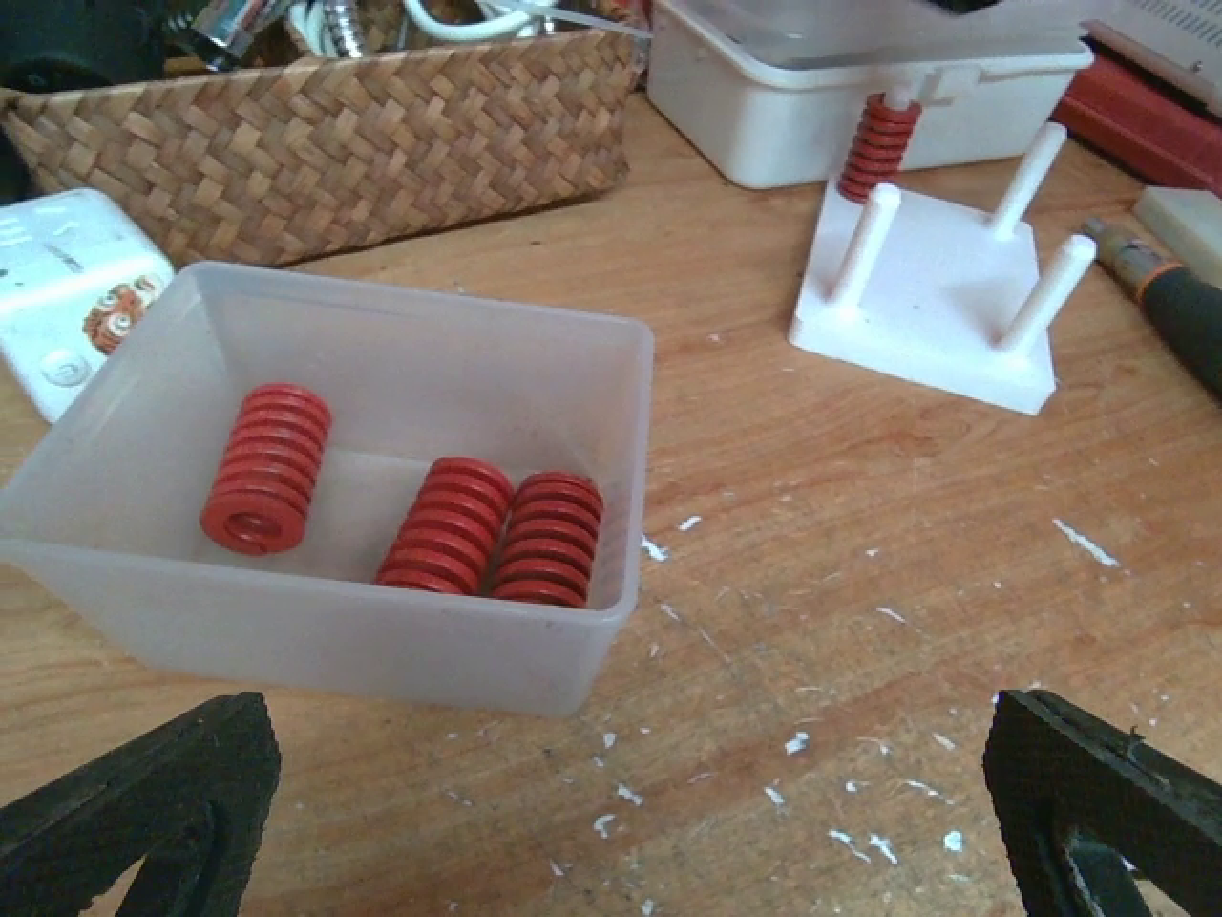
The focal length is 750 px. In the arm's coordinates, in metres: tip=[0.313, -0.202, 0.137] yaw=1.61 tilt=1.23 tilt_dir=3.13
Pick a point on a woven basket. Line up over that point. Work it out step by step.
Woven basket: pixel (342, 134)
Spot straight below the gripper: below the image
Error right in the image ≈ -0.116 m
Error up in the image ≈ 0.271 m
Image right, in the arm's axes = (cos(yaw), sin(yaw)) = (cos(1.61), sin(1.61)) = (-0.039, 0.999)
Image up, in the arm's axes = (-sin(yaw), cos(yaw)) = (-0.999, -0.039)
Move = error right * image right + error up * image up = -0.116 * (-0.039, 0.999) + 0.271 * (-0.999, -0.039) = (-0.266, -0.126) m
Target = tip + move = (0.313, -0.202) + (-0.266, -0.126) = (0.047, -0.328) m
Distance to move = sqrt((-0.266)^2 + (-0.126)^2) = 0.294 m
Lined up already (within 0.02 m)? 0.294 >= 0.02, so no
